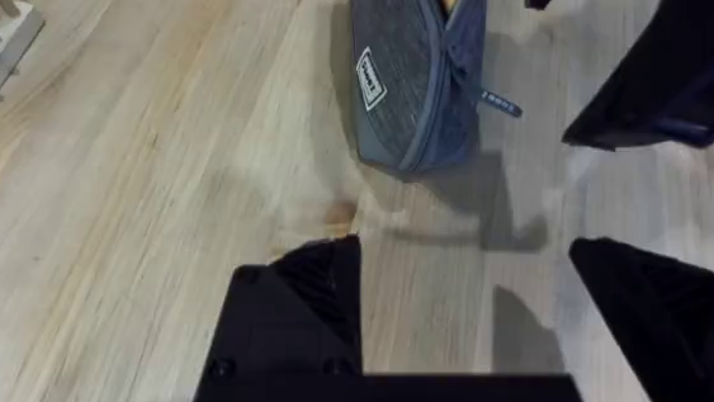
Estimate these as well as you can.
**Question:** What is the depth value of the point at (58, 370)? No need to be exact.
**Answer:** 25 cm

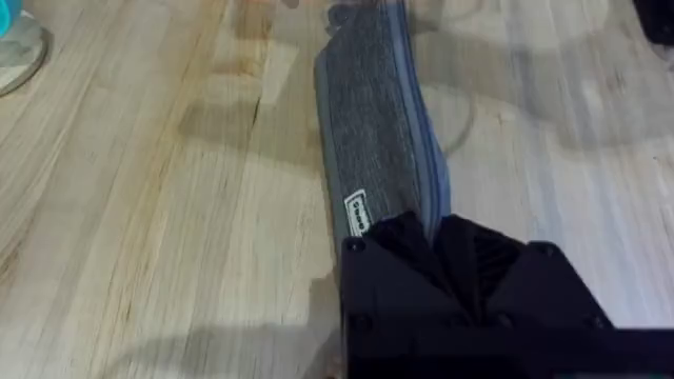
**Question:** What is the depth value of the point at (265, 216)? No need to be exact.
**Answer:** 28 cm

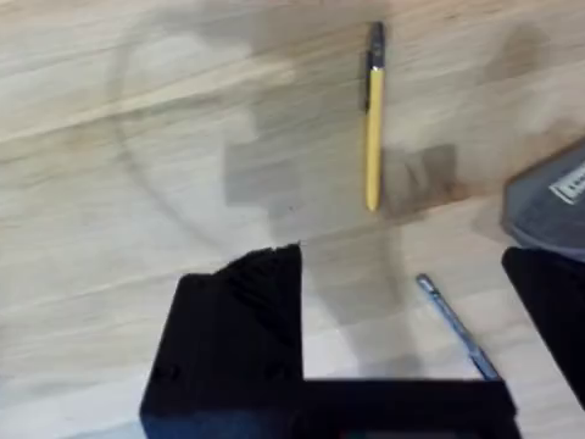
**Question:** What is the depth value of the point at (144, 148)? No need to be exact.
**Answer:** 36 cm

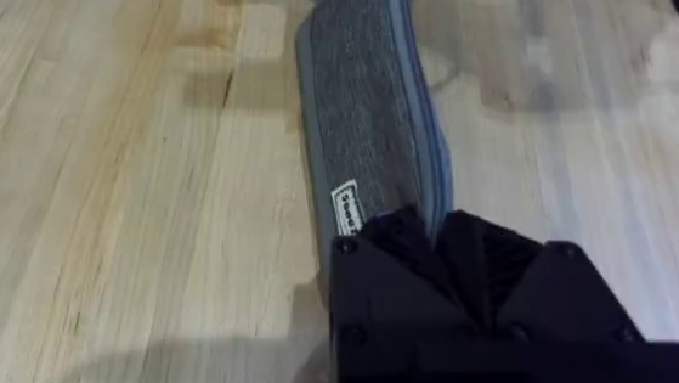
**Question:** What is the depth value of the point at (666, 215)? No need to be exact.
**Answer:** 32 cm

